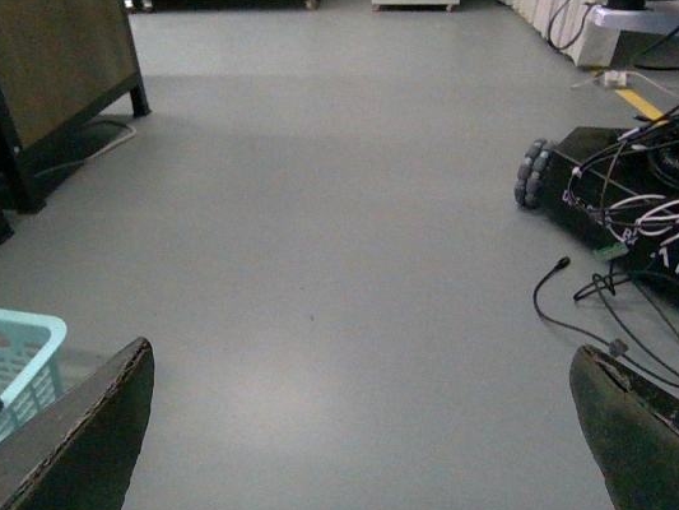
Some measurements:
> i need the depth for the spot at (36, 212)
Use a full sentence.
The camera's distance to the spot at (36, 212) comes out to 1.159m.
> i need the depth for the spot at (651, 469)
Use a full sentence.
The camera's distance to the spot at (651, 469) comes out to 0.081m.
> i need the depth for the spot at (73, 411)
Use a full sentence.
The camera's distance to the spot at (73, 411) comes out to 0.074m.
